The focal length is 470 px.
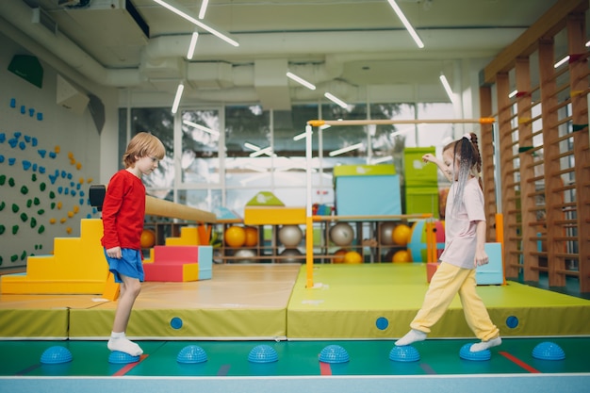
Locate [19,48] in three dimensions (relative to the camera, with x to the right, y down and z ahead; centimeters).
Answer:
(-457, -245, 783)

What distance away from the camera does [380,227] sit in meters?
8.97

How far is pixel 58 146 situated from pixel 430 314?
8264 millimetres

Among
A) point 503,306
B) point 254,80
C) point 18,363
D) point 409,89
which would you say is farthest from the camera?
point 409,89

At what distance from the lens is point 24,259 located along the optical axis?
7.77 meters

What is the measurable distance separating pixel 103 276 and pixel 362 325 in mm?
2114

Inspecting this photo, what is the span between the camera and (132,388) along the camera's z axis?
2.11 meters

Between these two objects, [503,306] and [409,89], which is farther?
[409,89]

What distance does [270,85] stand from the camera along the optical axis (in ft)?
30.8

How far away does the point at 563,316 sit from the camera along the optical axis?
10.2ft

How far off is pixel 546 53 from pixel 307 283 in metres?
3.97

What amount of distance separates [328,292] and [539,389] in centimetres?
200

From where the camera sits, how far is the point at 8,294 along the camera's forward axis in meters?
3.87

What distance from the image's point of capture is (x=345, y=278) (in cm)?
520

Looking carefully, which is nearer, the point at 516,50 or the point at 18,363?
the point at 18,363

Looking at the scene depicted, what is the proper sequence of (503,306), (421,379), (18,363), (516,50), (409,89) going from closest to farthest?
1. (421,379)
2. (18,363)
3. (503,306)
4. (516,50)
5. (409,89)

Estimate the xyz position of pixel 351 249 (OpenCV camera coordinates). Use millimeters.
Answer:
(1128, 1062, 9500)

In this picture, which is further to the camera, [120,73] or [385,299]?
[120,73]

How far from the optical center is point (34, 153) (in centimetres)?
813

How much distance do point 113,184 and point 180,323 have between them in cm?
102

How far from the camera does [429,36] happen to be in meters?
8.09

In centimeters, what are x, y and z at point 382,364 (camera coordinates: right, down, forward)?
(46, 89, 250)

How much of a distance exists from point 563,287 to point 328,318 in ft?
10.4
